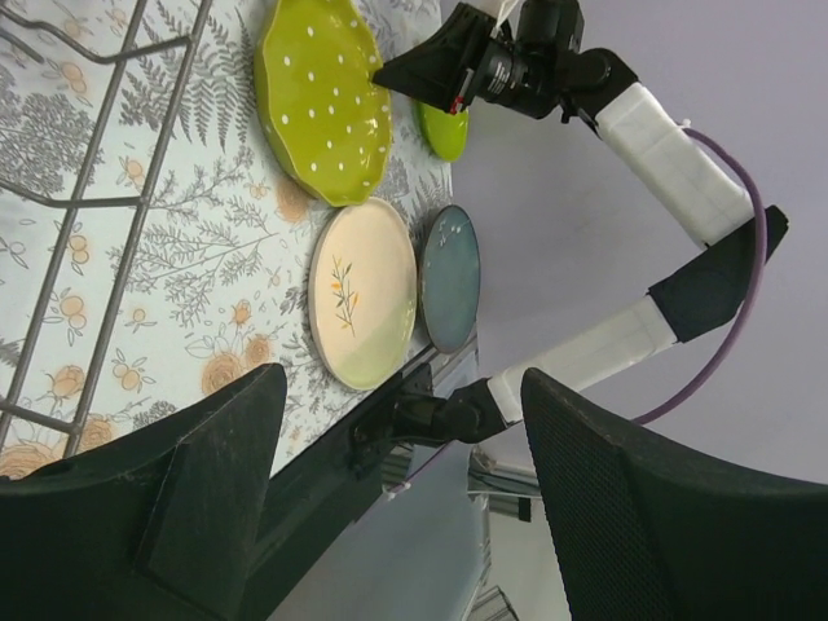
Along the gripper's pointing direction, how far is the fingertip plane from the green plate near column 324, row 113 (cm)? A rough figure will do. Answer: 36 centimeters.
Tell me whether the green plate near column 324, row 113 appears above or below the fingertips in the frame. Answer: Above.
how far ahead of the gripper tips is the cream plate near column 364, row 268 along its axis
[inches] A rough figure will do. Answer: 12 inches.
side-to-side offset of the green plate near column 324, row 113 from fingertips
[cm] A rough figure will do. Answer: Left by 8 centimeters.
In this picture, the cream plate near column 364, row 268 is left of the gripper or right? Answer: Left.
